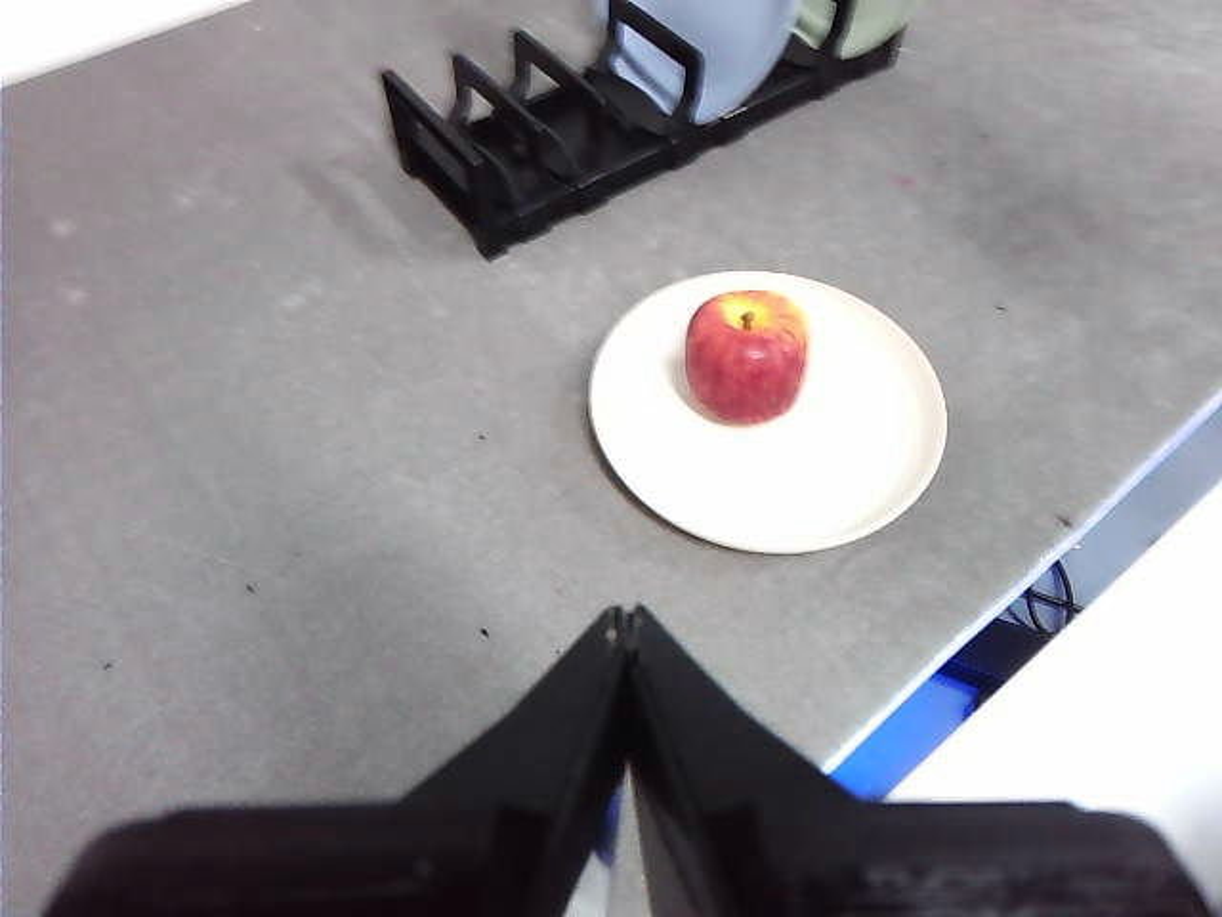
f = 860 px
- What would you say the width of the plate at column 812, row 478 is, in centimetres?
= 20.3
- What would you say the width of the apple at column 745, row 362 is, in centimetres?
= 6.5
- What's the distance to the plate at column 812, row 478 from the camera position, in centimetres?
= 48.4
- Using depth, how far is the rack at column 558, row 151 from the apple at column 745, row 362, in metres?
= 0.247
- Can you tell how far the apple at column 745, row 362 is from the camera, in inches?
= 18.5
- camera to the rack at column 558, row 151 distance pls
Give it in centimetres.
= 61.5
